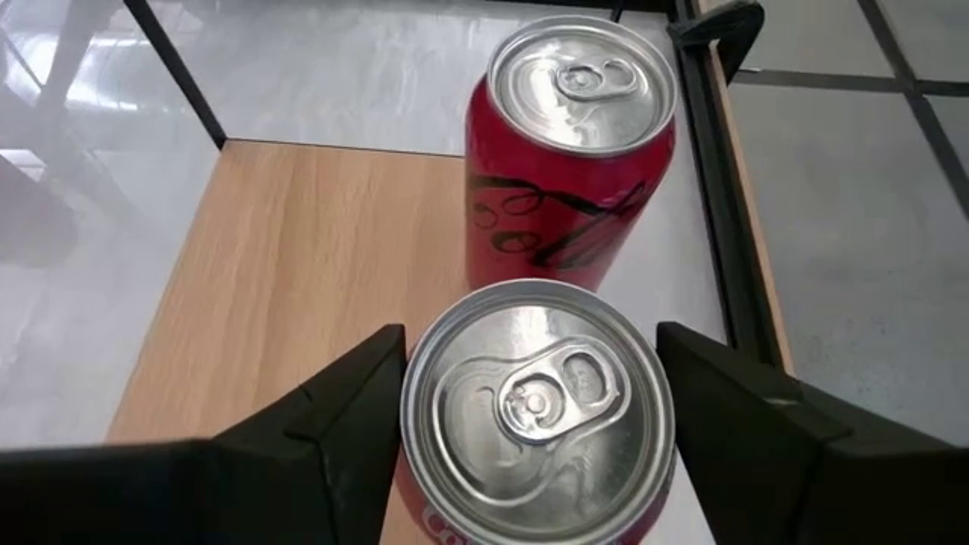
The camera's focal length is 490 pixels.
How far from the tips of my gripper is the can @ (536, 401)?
1.4 cm
